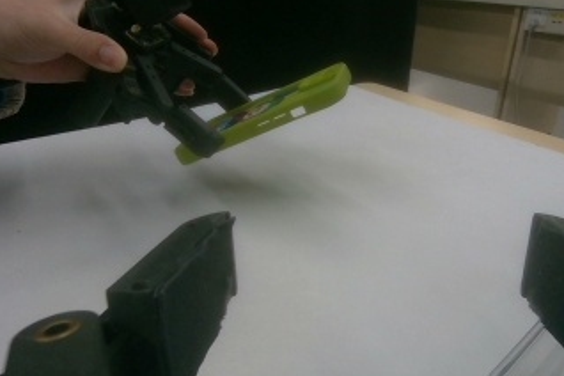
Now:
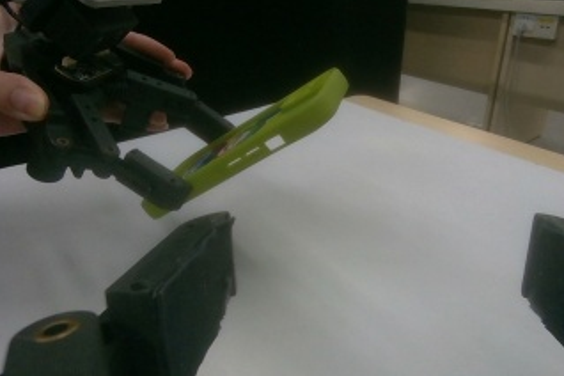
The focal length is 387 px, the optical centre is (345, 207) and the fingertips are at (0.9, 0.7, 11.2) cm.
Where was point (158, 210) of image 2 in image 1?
[193, 155]
